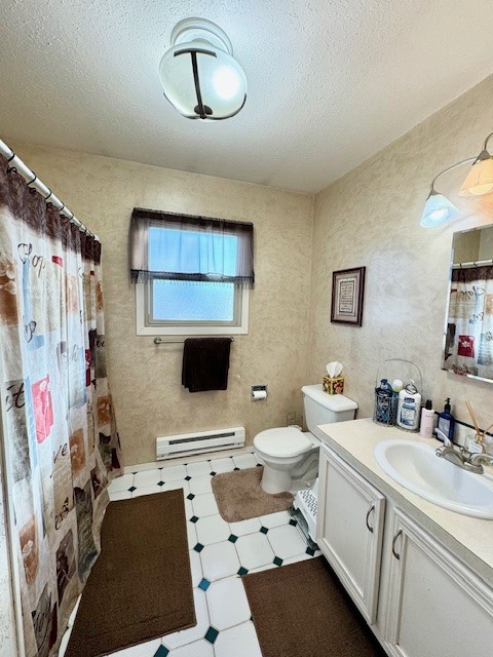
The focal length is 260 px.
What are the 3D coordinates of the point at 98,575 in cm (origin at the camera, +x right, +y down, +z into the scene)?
(-76, 127, 133)

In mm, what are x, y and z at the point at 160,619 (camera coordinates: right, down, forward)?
(-383, 1302, 1157)

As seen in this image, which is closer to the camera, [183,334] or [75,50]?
[75,50]

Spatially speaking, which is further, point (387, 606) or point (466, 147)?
point (466, 147)

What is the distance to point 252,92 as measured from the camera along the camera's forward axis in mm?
1244

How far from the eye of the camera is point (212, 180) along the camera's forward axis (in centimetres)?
209

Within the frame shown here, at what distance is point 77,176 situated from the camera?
1809 mm

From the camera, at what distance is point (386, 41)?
987 millimetres

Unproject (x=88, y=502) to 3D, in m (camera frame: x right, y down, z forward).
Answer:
(-0.88, 0.97, 1.45)

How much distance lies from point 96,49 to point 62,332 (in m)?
1.18

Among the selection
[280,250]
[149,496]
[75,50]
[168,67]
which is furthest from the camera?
[280,250]

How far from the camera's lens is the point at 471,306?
3.89 feet

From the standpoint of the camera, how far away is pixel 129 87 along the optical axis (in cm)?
123

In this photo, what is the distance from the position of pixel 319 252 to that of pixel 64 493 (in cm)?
232

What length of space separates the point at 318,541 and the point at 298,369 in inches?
52.4

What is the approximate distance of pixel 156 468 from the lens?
2.17 m

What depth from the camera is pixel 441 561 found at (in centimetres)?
79

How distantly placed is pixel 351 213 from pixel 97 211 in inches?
73.1

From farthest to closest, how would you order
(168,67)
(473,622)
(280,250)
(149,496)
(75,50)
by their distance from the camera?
1. (280,250)
2. (149,496)
3. (75,50)
4. (168,67)
5. (473,622)

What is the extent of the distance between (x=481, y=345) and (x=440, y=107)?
119cm

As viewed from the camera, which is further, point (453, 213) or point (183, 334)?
point (183, 334)

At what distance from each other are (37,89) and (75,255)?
2.61 feet

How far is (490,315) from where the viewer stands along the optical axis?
113 cm
